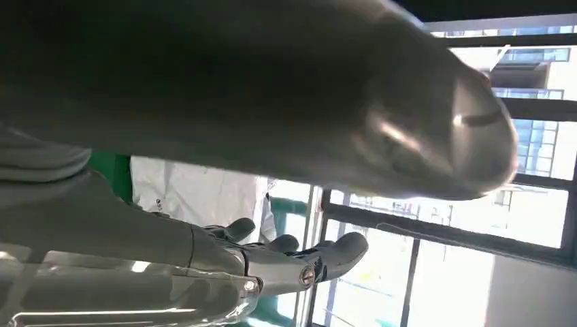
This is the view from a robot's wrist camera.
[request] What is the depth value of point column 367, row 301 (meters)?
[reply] 3.016 m.
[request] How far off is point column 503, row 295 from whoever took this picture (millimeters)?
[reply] 2442 mm.
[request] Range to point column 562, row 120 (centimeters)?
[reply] 237.7 cm.
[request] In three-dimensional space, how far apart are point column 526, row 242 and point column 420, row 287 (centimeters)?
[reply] 95.6 cm.
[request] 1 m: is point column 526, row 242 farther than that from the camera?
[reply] Yes.
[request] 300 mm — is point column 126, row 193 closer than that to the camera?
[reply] No.
